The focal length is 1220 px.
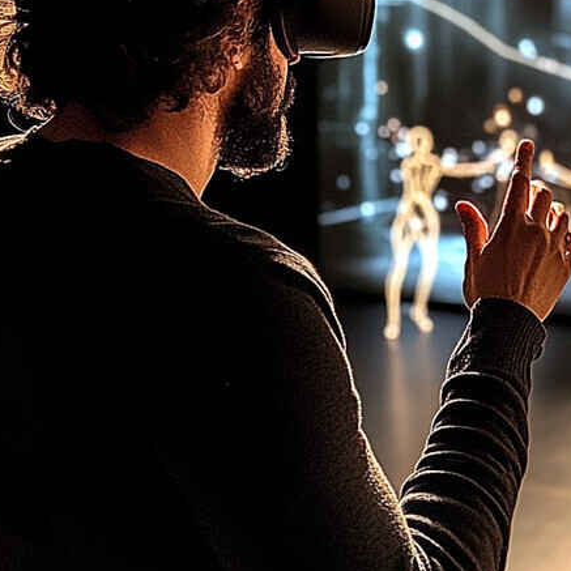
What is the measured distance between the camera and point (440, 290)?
643 cm

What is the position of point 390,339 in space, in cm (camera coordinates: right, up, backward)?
(50, -26, -584)

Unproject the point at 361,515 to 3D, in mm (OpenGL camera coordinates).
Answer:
(45, -136, -732)

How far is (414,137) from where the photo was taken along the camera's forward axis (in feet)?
20.2

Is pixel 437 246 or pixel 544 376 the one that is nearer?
pixel 544 376

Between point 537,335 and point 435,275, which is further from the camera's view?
point 435,275

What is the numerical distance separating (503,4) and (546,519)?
3.40 m

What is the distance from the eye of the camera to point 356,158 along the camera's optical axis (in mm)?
6763

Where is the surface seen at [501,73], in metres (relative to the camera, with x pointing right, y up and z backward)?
(1.09, 1.07, -6.11)

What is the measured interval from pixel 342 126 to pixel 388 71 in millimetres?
434

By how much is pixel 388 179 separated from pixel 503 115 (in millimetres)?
831

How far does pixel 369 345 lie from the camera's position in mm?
5739

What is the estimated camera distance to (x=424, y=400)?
4.67 m

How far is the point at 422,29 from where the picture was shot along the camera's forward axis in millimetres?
6380

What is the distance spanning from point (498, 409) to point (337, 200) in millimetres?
6046

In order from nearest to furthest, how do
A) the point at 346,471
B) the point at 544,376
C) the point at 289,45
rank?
the point at 346,471
the point at 289,45
the point at 544,376

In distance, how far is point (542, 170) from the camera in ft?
19.4

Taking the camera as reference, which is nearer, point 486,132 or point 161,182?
point 161,182

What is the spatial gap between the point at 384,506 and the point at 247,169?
0.31 meters

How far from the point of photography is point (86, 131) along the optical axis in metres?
0.82

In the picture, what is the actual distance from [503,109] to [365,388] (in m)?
1.93

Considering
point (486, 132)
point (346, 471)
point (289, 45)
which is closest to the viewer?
point (346, 471)

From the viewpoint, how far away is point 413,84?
6427 mm
